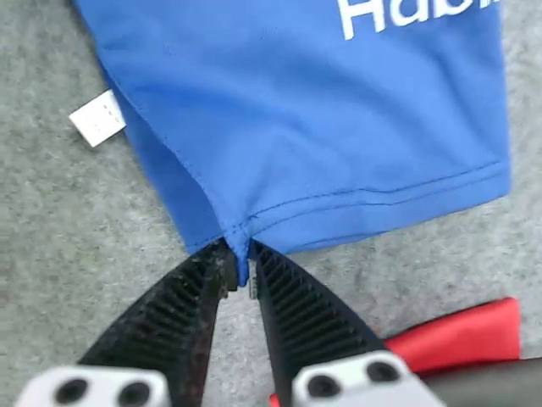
Give the depth of the white tag at x=96, y=117 relative to the camera.
Answer: about 14.2 cm
From the camera, how far is the spot at pixel x=227, y=215?
Answer: about 14.2 cm
How distant is the spot at pixel x=155, y=186 from the white tag at x=96, y=117?
Answer: about 3.4 cm
I'm trying to figure out if the spot at pixel x=350, y=231 or the spot at pixel x=183, y=40 is closer to the camera. Which?
Answer: the spot at pixel x=183, y=40
i need the depth for the spot at pixel x=29, y=202
Answer: about 15.7 cm
Give an estimate of the distance between the spot at pixel x=350, y=231 and the spot at pixel x=183, y=40.
Answer: about 10.2 cm
Along the viewing direction, how far away is the spot at pixel x=155, y=186?
Answer: about 15.8 cm
